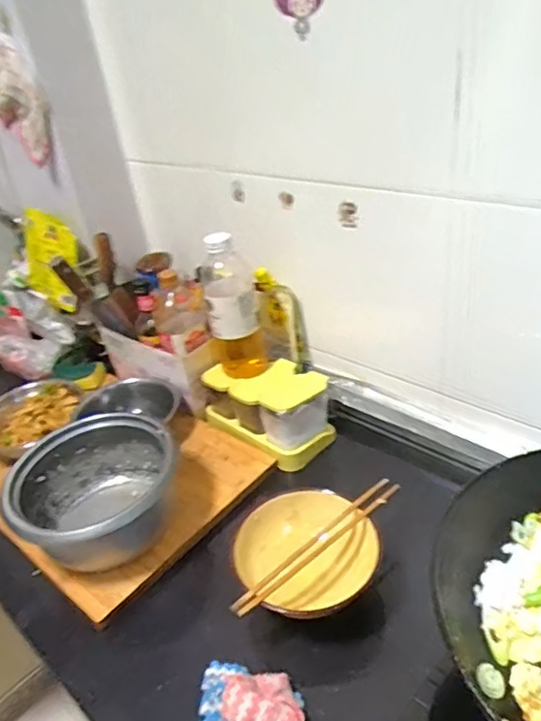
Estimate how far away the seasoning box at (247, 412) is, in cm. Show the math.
Edge pixels: (204, 414), (326, 414)
Actual size ≈ 20.5 cm
Size in pixels = 326 − 204 = 122 px
Focal length ≈ 560 px
Distance from the camera = focal length × actual size ÷ size in pixels = 560 × 20.5 ÷ 122 = 94.1 cm
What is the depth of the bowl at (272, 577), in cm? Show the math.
Edge pixels: (230, 609), (389, 479)
Actual size ≈ 25.6 cm
Size in pixels = √((389 − 230)² + (609 − 479)²) = 205 px
Distance from the camera = focal length × actual size ÷ size in pixels = 560 × 25.6 ÷ 205 = 69.9 cm
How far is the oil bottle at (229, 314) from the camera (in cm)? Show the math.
Edge pixels: (216, 232), (247, 378)
Actual size ≈ 24.3 cm
Size in pixels = √((247 − 216)² + (378 − 232)²) = 149 px
Distance from the camera = focal length × actual size ÷ size in pixels = 560 × 24.3 ÷ 149 = 91.3 cm
